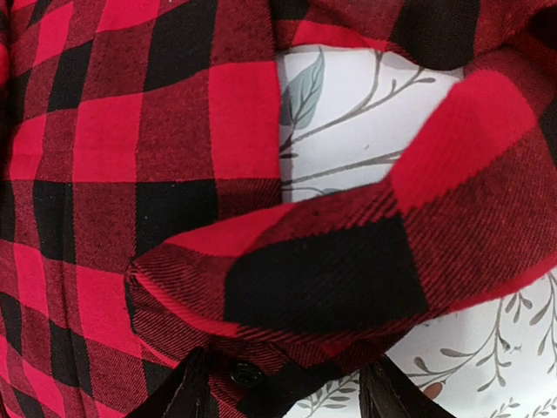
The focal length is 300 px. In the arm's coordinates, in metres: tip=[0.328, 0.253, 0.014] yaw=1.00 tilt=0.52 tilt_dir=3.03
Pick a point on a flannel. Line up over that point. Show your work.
Flannel: at (140, 109)
Going straight down, the gripper lands at: (283, 359)
Offset right in the picture: about -0.062 m
Offset up in the picture: about 0.096 m
Picture right, in the arm's axes = (cos(yaw), sin(yaw)) = (cos(1.00), sin(1.00)) = (0.540, 0.841)
Picture up, in the arm's axes = (-sin(yaw), cos(yaw)) = (-0.841, 0.540)
Move = offset right * picture right + offset up * picture up = -0.062 * (0.540, 0.841) + 0.096 * (-0.841, 0.540) = (-0.114, 0.000) m
New position = tip + move = (0.328, 0.253) + (-0.114, 0.000) = (0.214, 0.253) m
Distance to move = sqrt((-0.114)^2 + 0.000^2) = 0.114 m
Lined up already (within 0.02 m)? 0.114 >= 0.02, so no
